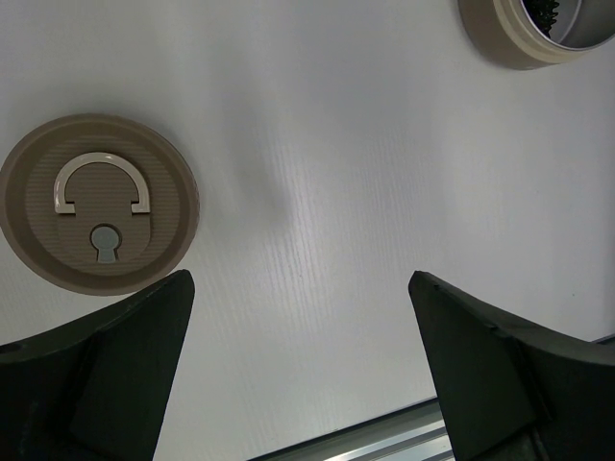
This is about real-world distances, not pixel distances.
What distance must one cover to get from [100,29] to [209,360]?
0.236 metres

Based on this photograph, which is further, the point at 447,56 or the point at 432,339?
the point at 447,56

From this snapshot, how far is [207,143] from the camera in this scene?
255mm

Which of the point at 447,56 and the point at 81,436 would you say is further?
the point at 447,56

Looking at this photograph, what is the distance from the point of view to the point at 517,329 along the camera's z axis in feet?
0.290

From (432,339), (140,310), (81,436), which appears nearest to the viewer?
(81,436)

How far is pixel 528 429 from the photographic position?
0.074 meters

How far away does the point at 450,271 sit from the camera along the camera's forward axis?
12.71 inches

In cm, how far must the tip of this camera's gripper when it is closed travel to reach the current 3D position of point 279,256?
13.6

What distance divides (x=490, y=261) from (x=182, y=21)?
306 millimetres

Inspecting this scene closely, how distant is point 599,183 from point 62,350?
0.423 meters

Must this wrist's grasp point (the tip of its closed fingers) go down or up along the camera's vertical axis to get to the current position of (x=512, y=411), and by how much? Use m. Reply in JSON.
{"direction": "down", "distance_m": 0.019}

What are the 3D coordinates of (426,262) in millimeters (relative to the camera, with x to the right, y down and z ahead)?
(99, 24, 315)

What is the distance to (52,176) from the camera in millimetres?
224

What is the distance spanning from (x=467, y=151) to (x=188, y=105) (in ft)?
0.713

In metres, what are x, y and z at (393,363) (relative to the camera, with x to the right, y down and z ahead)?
(0.074, 0.114, 0.328)

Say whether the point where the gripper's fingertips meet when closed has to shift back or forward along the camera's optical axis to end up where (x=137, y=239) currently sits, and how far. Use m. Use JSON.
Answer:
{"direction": "forward", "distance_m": 0.092}

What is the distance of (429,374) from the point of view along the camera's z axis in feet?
1.113

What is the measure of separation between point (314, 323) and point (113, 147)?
0.191m

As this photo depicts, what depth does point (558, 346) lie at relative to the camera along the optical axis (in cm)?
7.7

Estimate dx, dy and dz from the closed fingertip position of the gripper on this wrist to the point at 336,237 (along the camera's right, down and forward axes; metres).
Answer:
(0.024, -0.016, 0.142)

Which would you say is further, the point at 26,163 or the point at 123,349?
the point at 26,163

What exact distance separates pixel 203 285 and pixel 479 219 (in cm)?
23.3

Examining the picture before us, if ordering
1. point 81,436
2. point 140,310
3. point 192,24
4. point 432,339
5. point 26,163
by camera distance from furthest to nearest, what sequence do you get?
point 192,24, point 26,163, point 432,339, point 140,310, point 81,436

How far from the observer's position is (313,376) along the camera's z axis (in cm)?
31.1

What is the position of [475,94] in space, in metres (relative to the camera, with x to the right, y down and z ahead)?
(0.132, -0.111, 0.296)

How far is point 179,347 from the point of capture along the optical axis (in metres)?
0.135
